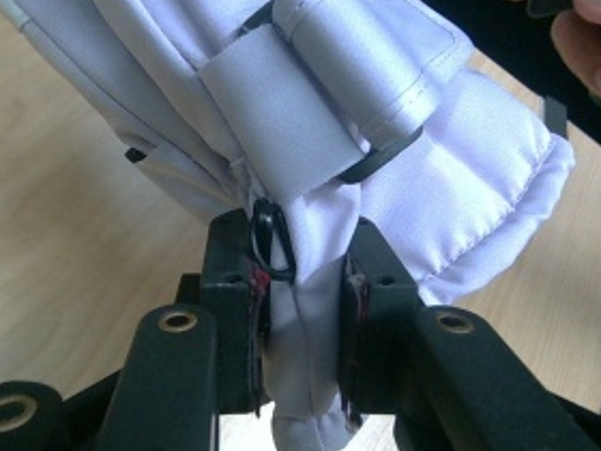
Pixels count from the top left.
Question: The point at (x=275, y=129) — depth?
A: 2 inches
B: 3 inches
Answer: B

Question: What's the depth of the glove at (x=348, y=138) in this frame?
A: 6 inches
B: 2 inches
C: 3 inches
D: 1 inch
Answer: C

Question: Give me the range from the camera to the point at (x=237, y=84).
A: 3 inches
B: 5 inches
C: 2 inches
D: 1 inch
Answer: A

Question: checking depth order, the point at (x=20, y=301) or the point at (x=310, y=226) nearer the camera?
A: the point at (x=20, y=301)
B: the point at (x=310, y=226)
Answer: B

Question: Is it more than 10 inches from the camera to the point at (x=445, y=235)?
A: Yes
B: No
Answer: B

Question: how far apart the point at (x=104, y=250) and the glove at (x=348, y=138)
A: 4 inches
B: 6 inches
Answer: B

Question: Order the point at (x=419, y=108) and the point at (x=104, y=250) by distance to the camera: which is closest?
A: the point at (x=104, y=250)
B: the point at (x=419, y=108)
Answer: B

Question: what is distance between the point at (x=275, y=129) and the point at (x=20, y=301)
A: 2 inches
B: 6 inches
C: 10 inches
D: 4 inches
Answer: B

